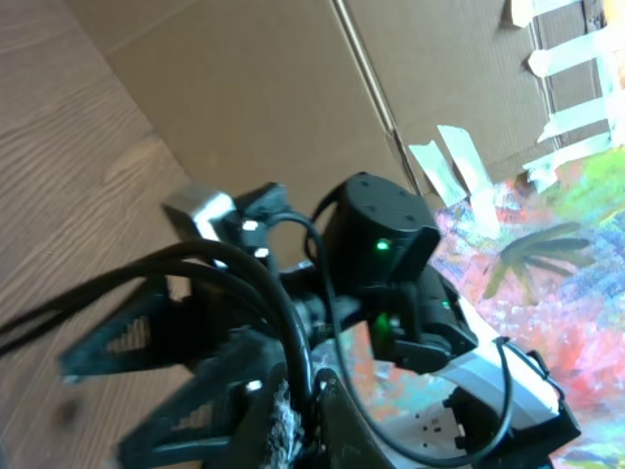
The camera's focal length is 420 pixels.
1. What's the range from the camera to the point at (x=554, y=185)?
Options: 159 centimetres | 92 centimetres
92 centimetres
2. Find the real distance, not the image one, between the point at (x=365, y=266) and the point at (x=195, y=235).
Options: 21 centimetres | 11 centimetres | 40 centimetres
11 centimetres
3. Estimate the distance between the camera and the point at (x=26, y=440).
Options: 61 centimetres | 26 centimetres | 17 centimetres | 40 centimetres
40 centimetres
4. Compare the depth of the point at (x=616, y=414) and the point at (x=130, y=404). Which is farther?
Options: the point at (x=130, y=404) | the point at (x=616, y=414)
the point at (x=616, y=414)
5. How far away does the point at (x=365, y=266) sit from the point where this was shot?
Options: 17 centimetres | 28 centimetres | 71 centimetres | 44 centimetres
28 centimetres
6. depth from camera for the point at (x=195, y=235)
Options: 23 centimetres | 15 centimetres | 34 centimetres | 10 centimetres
23 centimetres
